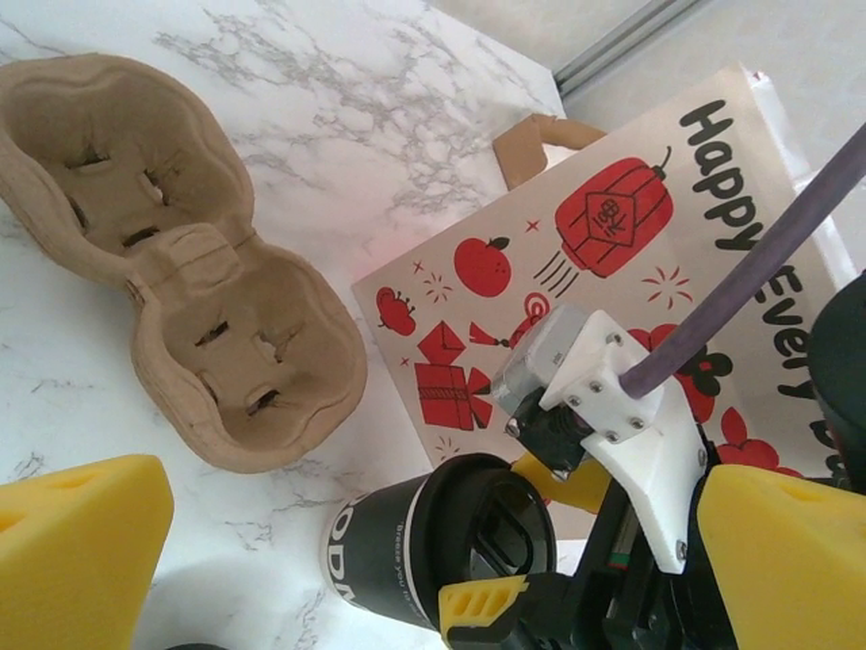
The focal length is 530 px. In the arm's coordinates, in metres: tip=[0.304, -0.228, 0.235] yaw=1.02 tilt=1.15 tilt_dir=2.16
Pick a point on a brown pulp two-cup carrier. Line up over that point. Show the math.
Brown pulp two-cup carrier: at (203, 312)
Where the gripper would land: (113, 542)
Gap right in the image ≈ 0.005 m
Gap up in the image ≈ 0.107 m
Image right, in the arm's axes = (cos(yaw), sin(yaw)) = (cos(1.02), sin(1.02)) = (0.523, 0.852)
Image up, in the arm's axes = (-sin(yaw), cos(yaw)) = (-0.852, 0.523)
Move = gap right · image right + gap up · image up = 0.005 · (0.523, 0.852) + 0.107 · (-0.852, 0.523) = (-0.089, 0.060) m
New position = tip + move = (0.304, -0.228) + (-0.089, 0.060) = (0.215, -0.168) m
Length of the move = √((-0.089)² + 0.060²) = 0.107 m
Lined up before the move (within 0.02 m)? 0.107 ≥ 0.02, so no
